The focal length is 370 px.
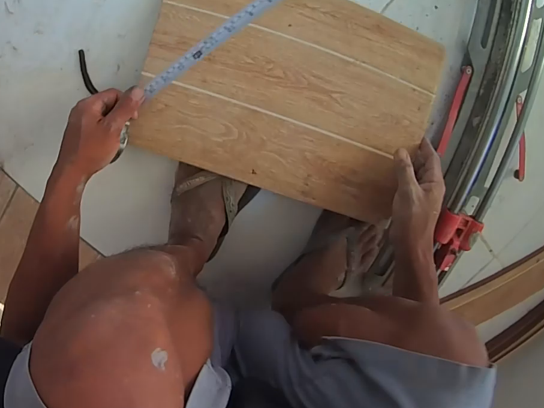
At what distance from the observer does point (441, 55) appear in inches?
18.84

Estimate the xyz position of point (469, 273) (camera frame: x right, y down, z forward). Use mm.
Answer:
(422, 155, 686)

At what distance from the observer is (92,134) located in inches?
15.21

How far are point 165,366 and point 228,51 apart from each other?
38.9 centimetres

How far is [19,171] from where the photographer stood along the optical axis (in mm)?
555

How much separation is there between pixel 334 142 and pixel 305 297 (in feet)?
0.811

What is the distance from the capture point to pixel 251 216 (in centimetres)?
63.9

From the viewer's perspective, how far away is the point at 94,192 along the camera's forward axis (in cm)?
70.9

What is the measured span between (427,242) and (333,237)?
167 mm

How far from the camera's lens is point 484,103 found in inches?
19.30

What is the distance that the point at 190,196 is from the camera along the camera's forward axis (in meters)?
0.517

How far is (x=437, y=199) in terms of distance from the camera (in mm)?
444

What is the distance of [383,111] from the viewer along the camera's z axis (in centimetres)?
48.8

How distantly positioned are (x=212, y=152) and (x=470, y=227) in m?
0.407

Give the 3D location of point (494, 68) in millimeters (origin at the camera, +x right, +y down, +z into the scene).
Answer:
(357, -182, 467)

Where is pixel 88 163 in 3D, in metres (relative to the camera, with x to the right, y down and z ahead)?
(-0.213, -0.045, 0.392)
